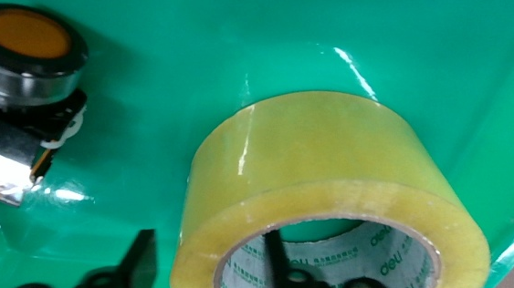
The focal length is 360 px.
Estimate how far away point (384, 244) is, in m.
0.162
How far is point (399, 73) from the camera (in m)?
0.129
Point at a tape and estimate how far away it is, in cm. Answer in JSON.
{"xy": [330, 155], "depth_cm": 11.1}
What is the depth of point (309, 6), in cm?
11.6
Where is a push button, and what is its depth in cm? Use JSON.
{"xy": [25, 45], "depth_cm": 10.2}
